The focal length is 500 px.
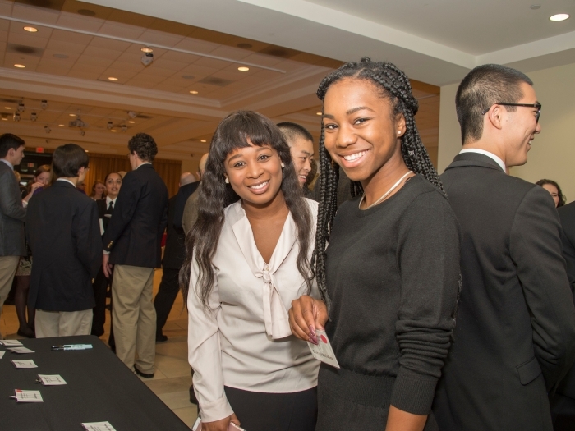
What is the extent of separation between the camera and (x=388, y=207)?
1.05 metres

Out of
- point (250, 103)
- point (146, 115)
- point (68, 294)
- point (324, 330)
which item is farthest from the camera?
point (146, 115)

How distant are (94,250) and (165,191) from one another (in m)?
0.88

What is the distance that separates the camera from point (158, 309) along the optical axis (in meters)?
5.02

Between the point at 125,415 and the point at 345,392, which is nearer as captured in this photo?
the point at 345,392

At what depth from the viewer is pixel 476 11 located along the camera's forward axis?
4.87 metres

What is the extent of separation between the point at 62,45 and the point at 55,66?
4.38 feet

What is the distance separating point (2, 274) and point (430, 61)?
16.6 ft

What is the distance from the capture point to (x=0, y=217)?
14.7 ft

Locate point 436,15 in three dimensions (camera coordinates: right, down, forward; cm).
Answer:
(147, -198, 500)

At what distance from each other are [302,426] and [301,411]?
5 centimetres

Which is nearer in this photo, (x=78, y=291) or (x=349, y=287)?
(x=349, y=287)

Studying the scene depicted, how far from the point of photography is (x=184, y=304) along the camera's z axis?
186cm

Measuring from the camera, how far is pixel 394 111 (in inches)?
42.7

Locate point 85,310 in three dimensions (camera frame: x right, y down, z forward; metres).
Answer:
(-1.44, 0.68, 3.55)

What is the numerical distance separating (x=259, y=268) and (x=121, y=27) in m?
5.61

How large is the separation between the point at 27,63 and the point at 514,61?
7222mm

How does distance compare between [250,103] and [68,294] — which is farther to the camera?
[250,103]

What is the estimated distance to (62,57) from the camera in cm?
763

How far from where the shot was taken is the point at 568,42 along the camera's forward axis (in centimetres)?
534

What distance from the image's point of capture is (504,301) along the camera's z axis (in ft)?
4.54

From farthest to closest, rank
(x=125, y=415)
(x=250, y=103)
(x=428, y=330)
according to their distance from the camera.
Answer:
(x=250, y=103), (x=125, y=415), (x=428, y=330)

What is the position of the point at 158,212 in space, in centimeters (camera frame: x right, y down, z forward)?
(-104, -3, 406)
